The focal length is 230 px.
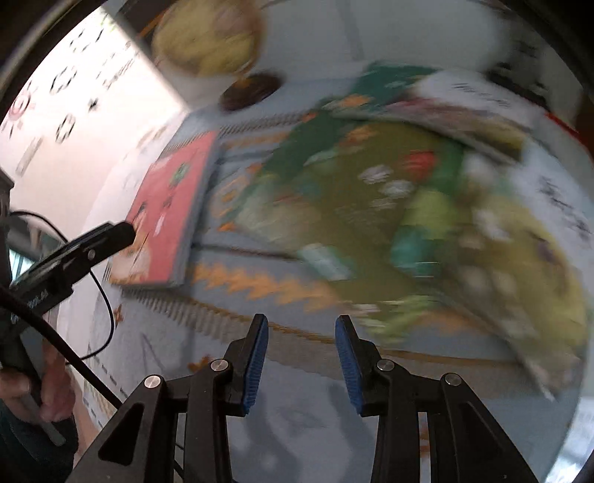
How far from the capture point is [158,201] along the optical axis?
9.94 inches

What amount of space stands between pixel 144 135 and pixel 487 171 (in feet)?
2.52

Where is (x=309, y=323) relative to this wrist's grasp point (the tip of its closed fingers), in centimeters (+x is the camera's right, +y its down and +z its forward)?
(0.6, 0.8, 3.3)

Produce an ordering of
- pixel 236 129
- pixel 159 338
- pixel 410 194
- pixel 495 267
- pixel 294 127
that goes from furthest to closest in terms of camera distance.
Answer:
1. pixel 236 129
2. pixel 294 127
3. pixel 159 338
4. pixel 410 194
5. pixel 495 267

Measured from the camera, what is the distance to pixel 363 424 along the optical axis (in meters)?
0.12

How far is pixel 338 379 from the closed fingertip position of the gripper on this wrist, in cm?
5.3

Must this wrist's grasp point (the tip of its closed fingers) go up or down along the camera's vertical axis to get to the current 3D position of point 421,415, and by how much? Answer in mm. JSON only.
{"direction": "down", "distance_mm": 68}

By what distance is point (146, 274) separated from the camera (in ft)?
0.70

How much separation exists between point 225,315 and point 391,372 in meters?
0.15

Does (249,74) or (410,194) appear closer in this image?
(410,194)

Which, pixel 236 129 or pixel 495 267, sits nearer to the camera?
pixel 495 267

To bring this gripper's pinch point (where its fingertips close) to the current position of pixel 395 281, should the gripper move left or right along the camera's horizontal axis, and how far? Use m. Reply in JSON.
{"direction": "right", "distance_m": 0.063}

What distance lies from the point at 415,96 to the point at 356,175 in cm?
13.7

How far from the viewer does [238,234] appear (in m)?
0.21

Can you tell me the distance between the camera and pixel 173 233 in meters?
0.22

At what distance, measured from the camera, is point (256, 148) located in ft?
0.83

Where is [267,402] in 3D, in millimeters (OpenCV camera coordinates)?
(-24, 108, 149)

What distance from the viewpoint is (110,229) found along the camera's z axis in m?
0.10

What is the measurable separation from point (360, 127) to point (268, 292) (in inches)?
7.26

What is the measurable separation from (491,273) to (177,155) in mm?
387

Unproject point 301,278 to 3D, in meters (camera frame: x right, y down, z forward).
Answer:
(0.001, 0.014, 0.175)

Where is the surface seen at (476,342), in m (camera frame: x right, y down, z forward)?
(0.122, 0.056, 0.116)

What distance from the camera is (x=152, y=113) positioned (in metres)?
0.56

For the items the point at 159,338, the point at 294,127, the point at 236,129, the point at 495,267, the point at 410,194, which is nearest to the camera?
the point at 495,267

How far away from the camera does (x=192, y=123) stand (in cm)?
36.0

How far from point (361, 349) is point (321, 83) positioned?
1.187 feet

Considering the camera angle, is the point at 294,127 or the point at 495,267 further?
the point at 294,127
